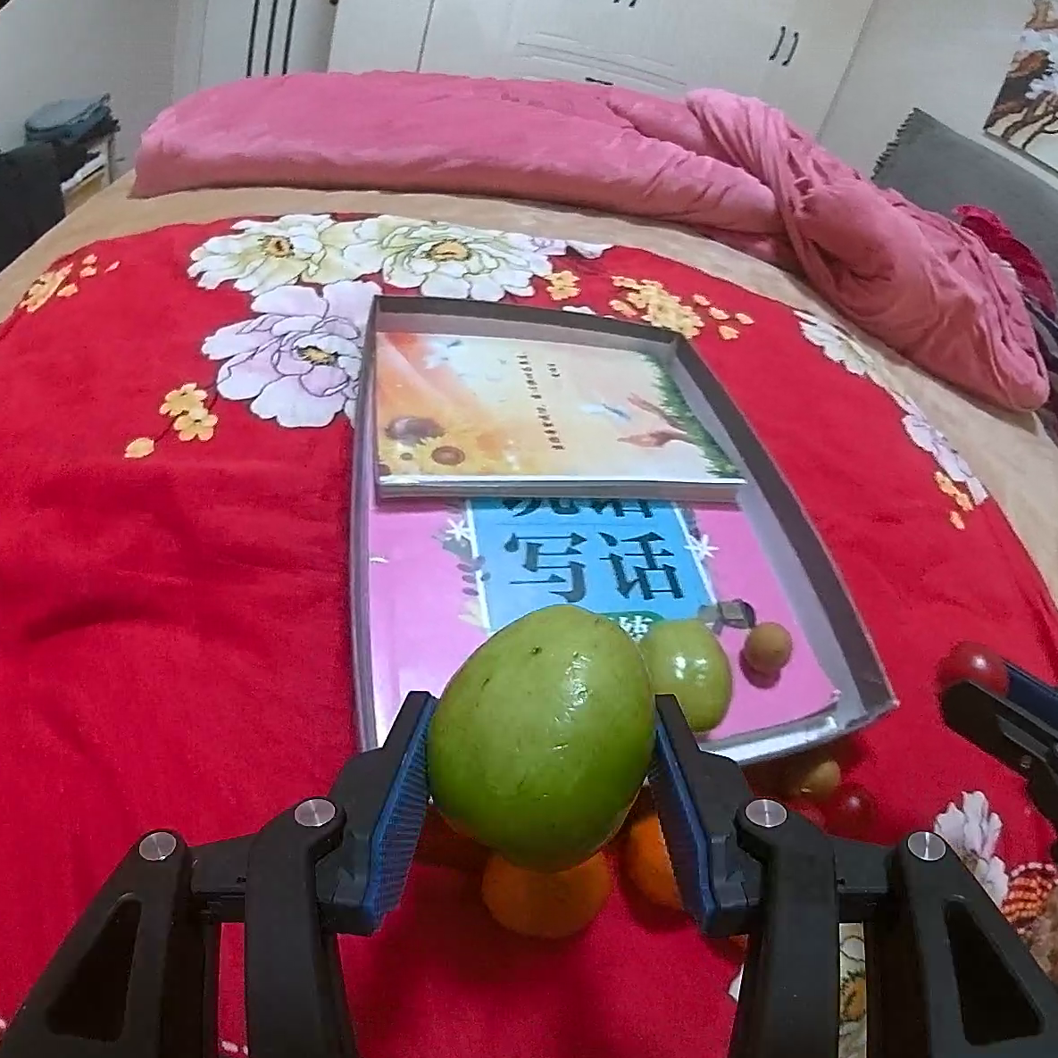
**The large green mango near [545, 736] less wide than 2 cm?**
No

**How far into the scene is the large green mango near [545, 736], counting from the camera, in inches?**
3.5 in

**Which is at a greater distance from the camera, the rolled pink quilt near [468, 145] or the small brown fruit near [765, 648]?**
The rolled pink quilt

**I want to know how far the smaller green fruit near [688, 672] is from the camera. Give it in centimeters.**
19.2 cm

